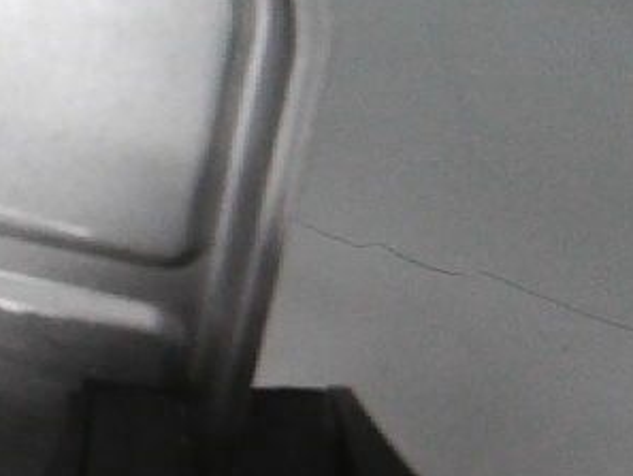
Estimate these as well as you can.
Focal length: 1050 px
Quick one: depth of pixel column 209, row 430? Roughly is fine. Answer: ~11 cm
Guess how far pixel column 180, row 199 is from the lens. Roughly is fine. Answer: ~12 cm
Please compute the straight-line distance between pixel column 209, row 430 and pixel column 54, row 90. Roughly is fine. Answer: ~4 cm
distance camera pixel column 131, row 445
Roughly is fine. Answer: ~10 cm
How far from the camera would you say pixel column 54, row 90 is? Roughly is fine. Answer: ~11 cm
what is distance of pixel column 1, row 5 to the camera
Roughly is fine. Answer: ~11 cm
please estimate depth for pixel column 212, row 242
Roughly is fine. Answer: ~12 cm
